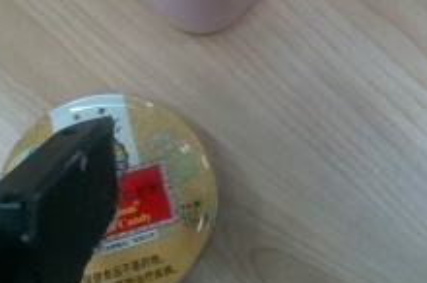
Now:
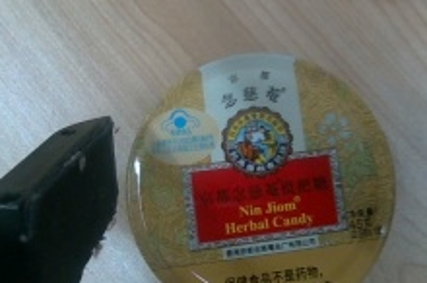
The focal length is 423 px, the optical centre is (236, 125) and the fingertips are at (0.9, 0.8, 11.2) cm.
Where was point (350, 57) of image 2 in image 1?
[188, 90]
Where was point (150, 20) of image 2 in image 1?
[21, 85]
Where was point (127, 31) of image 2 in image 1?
[3, 97]
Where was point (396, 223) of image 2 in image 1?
[227, 211]
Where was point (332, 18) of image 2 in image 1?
[171, 62]
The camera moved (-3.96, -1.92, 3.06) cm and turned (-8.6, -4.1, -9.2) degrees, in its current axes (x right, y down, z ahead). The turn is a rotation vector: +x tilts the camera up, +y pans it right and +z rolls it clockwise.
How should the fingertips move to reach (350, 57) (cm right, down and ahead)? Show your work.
Same point in image 1: (188, 90)
Lens distortion: small
Corrected for the turn = (188, 90) rotated by (8.6, 4.1, 9.2) degrees = (229, 20)
Shift in x = 229 - 350 = -121 px
Pixels from centre = 229 - 236 = -7 px
Depth = (focal length · move right - pixels from centre · move ahead) / shift = (423 · (-3.96) - (-7) · 3.06) / (-121) = (-1675.08 - (-21.42)) / (-121) = -1653.66 / (-121) = 13.7 cm
Right of the camera = (x - centre x) · depth / focal length = (350 - 236) · 13.7 / 423 = 3.7 cm
Down from the camera = (y - centre y) · depth / focal length = (57 - 125) · 13.7 / 423 = -2.2 cm
Offset = (right, down, depth) - fingertips = (3.7, -2.2, 13.7) - (0.9, 0.8, 11.2) = (2.8, -3.0, 2.5) cm
Between the fingers? no
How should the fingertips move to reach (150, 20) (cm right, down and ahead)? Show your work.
Same point in image 1: (21, 85)
Lens distortion: small
Corrected for the turn = (21, 85) rotated by (8.6, 4.1, 9.2) degrees = (66, -10)
Shift in x = 66 - 150 = -84 px
Pixels from centre = 66 - 236 = -170 px
Depth = (focal length · move right - pixels from centre · move ahead) / shift = (423 · (-3.96) - (-170) · 3.06) / (-84) = (-1675.08 - (-520.2)) / (-84) = -1154.88 / (-84) = 13.7 cm
Right of the camera = (x - centre x) · depth / focal length = (150 - 236) · 13.7 / 423 = -2.8 cm
Down from the camera = (y - centre y) · depth / focal length = (20 - 125) · 13.7 / 423 = -3.4 cm
Offset = (right, down, depth) - fingertips = (-2.8, -3.4, 13.7) - (0.9, 0.8, 11.2) = (-3.7, -4.2, 2.5) cm
Between the fingers? no
